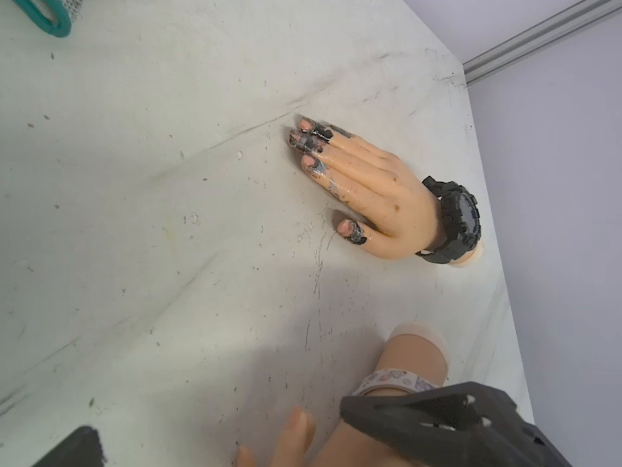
fingers to the black watch how far
[A] 0.607 m [B] 0.280 m
-> [B] 0.280 m
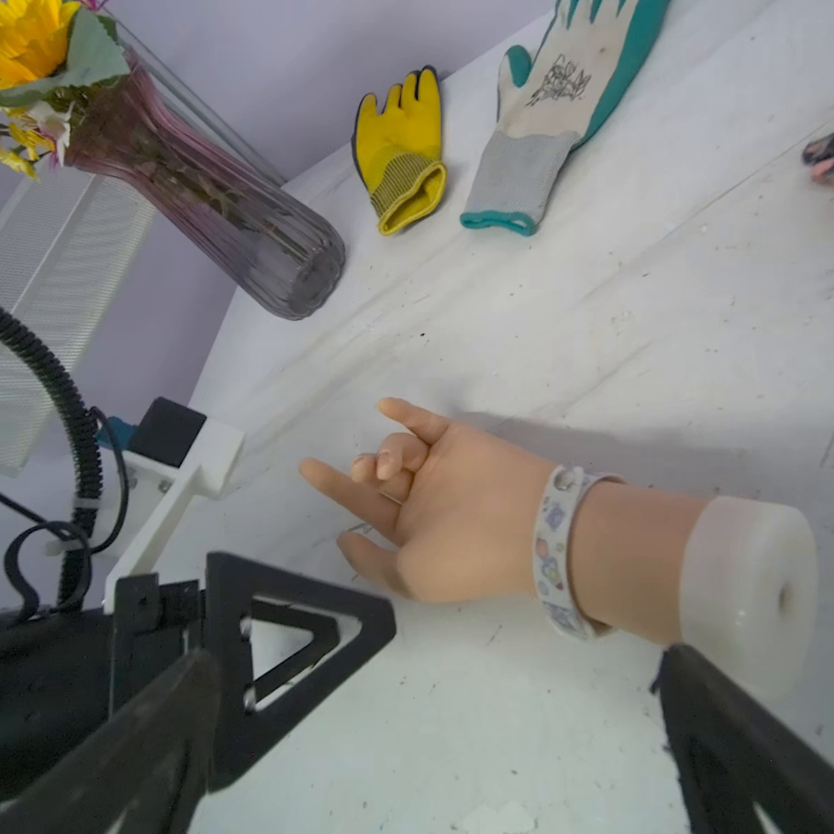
fingers to the teal glove how far
[A] 0.388 m [B] 0.232 m
-> [A] 0.388 m
